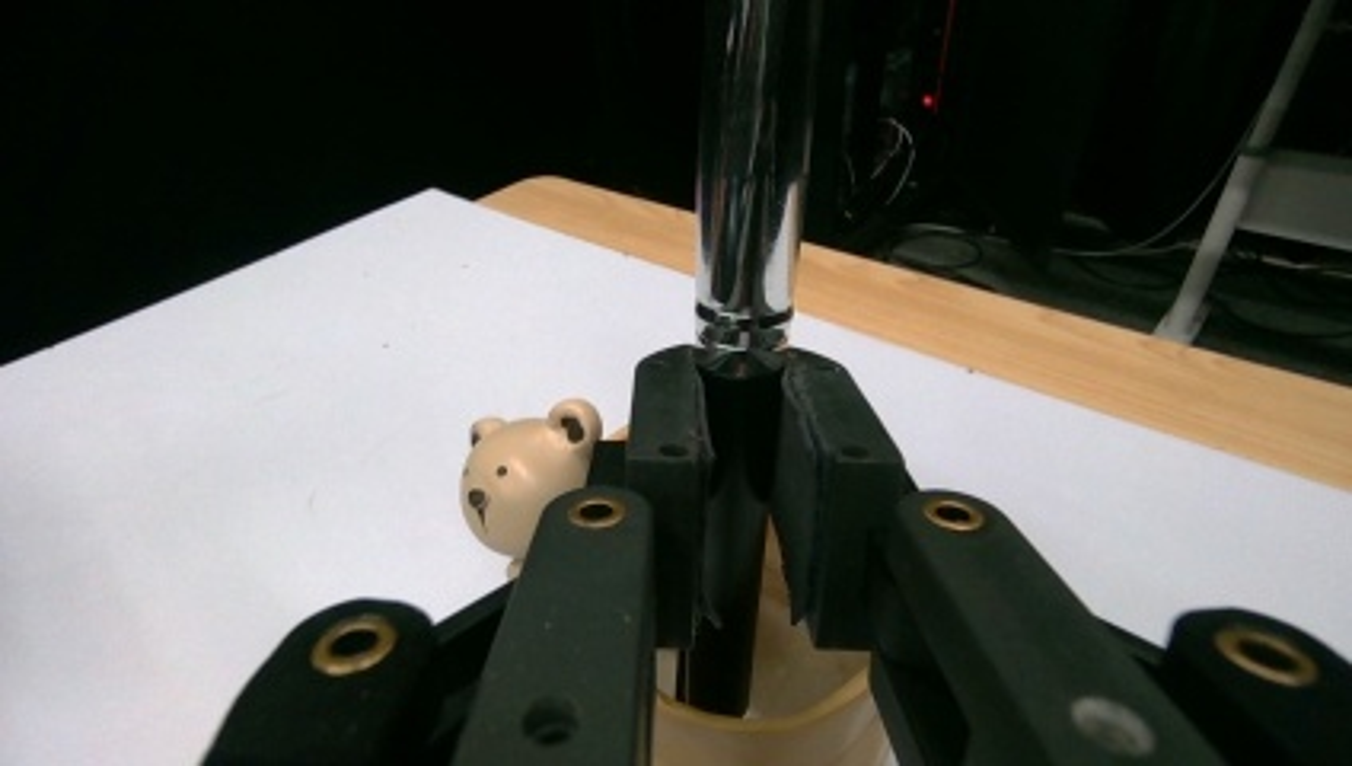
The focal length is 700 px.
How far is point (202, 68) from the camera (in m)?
0.763
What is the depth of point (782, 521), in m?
0.088
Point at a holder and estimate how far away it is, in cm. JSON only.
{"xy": [766, 726], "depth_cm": 9.5}
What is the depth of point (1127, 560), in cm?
20.7
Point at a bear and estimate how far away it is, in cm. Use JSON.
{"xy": [521, 470], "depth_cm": 11.5}
